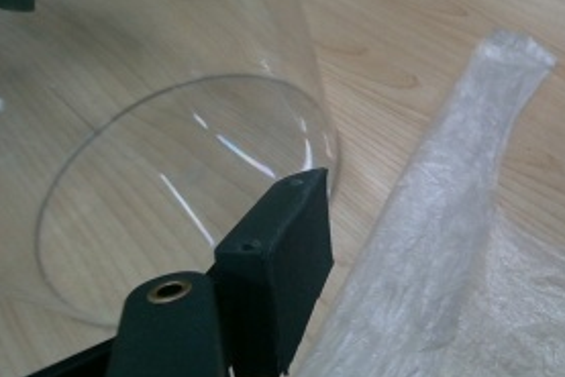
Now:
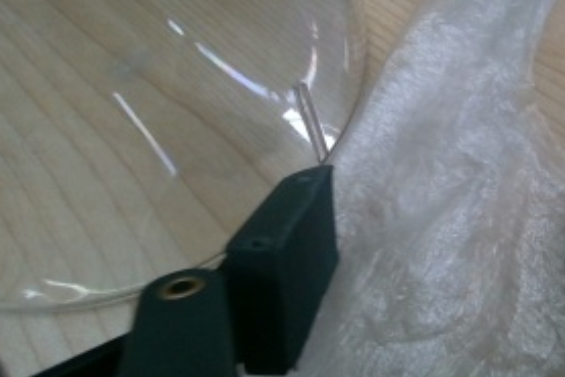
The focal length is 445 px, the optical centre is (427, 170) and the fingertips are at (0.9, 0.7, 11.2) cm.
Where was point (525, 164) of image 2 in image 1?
[494, 238]
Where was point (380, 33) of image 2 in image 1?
[397, 152]
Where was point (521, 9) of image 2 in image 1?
[493, 129]
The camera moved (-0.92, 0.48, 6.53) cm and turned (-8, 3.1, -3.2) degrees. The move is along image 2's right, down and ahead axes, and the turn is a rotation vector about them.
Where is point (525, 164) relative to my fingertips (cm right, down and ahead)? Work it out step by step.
Same point in image 1: (494, 238)
Lens distortion: small
Without the rotation = (494, 238) rotated by (8, -3.1, 3.2) degrees = (467, 178)
Shift in x = 467 - 525 = -58 px
Pixels from centre = 467 - 427 = 40 px
Depth = (focal length * move right - pixels from centre * move ahead) / shift = (445 * (-0.92) - 40 * 6.53) / (-58) = (-409.4 - 261.2) / (-58) = -670.6 / (-58) = 11.6 cm
Right of the camera = (x - centre x) * depth / focal length = (525 - 427) * 11.6 / 445 = 2.6 cm
Down from the camera = (y - centre y) * depth / focal length = (164 - 170) * 11.6 / 445 = -0.2 cm
From the fingertips = (right, down, depth) - fingertips = (2.6, -0.2, 11.6) - (0.9, 0.7, 11.2) = (1.7, -0.9, 0.4) cm
Between the fingers? maybe
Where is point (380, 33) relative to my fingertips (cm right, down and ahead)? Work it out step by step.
Same point in image 1: (397, 152)
Lens distortion: small
Without the rotation = (397, 152) rotated by (8, -3.1, 3.2) degrees = (375, 86)
Shift in y = 86 - 33 = 53 px
Pixels from centre = 86 - 170 = -84 px
Depth = (focal length * move down - pixels from centre * move ahead) / shift = (445 * 0.48 - (-84) * 6.53) / 53 = (213.6 - (-548.52)) / 53 = 762.12 / 53 = 14.4 cm
Right of the camera = (x - centre x) * depth / focal length = (380 - 427) * 14.4 / 445 = -1.5 cm
Down from the camera = (y - centre y) * depth / focal length = (33 - 170) * 14.4 / 445 = -4.4 cm
From the fingertips = (right, down, depth) - fingertips = (-1.5, -4.4, 14.4) - (0.9, 0.7, 11.2) = (-2.4, -5.1, 3.2) cm
Between the fingers? no
